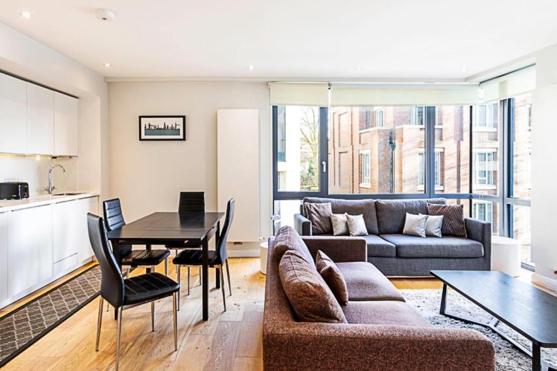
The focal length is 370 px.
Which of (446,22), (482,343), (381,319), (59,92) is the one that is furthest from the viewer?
(59,92)

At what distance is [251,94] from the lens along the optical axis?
5.24 meters

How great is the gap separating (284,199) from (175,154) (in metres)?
1.70

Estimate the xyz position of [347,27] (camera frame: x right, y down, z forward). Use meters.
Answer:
(0.64, -1.45, 3.34)

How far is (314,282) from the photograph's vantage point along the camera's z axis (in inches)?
67.6

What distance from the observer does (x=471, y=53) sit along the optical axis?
414 cm

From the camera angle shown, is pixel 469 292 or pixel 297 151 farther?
pixel 297 151

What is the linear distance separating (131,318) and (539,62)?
16.4 ft

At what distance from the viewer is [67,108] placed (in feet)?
15.4

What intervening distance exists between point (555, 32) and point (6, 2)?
4.82 metres

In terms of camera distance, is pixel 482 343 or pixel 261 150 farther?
pixel 261 150

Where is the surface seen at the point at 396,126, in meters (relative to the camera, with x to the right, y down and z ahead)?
(1.77, -0.89, 5.48)

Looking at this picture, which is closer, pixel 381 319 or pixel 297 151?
pixel 381 319

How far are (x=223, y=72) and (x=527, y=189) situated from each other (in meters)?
4.23

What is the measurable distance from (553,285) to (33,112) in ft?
19.6

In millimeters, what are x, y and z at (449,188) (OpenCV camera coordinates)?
(2570, 48, 5500)

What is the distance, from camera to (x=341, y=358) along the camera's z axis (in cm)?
144

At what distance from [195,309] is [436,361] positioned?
2.45 m

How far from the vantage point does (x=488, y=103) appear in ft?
16.9

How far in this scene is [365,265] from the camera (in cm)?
323

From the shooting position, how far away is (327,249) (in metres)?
3.41

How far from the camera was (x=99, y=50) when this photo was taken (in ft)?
13.0

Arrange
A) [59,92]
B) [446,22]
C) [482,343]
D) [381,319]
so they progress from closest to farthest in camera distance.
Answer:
1. [482,343]
2. [381,319]
3. [446,22]
4. [59,92]
